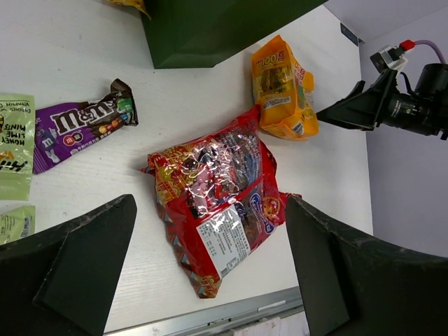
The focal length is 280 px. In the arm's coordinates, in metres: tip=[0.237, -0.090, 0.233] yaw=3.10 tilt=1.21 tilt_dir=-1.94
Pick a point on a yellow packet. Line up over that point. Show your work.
Yellow packet: at (283, 85)
Spot straight below the gripper: (90, 213)
Gap right in the image ≈ 0.255 m
Gap up in the image ≈ 0.214 m
Image right, in the arm's axes = (cos(yaw), sin(yaw)) = (cos(3.10), sin(3.10)) = (-0.999, 0.042)
Image up, in the arm's axes = (-sin(yaw), cos(yaw)) = (-0.042, -0.999)
Move = gap right * image right + gap up * image up = 0.255 * (-0.999, 0.042) + 0.214 * (-0.042, -0.999) = (-0.264, -0.203) m
Goal = tip + move = (0.237, -0.090) + (-0.264, -0.203) = (-0.027, -0.293) m
Distance to move = sqrt((-0.264)^2 + (-0.203)^2) = 0.333 m
Lined up before moving (within 0.02 m)? 0.333 >= 0.02, so no
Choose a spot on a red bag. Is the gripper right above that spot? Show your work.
Red bag: at (221, 203)
Spot straight below the gripper: (90, 213)
Gap right in the image ≈ 0.144 m
Gap up in the image ≈ 0.017 m
Image right, in the arm's axes = (cos(yaw), sin(yaw)) = (cos(3.10), sin(3.10)) = (-0.999, 0.042)
Image up, in the arm's axes = (-sin(yaw), cos(yaw)) = (-0.042, -0.999)
Move = gap right * image right + gap up * image up = 0.144 * (-0.999, 0.042) + 0.017 * (-0.042, -0.999) = (-0.145, -0.011) m
Goal = tip + move = (0.237, -0.090) + (-0.145, -0.011) = (0.092, -0.101) m
Distance to move = sqrt((-0.145)^2 + (-0.011)^2) = 0.145 m
Lined up (within 0.02 m)? 0.145 >= 0.02, so no
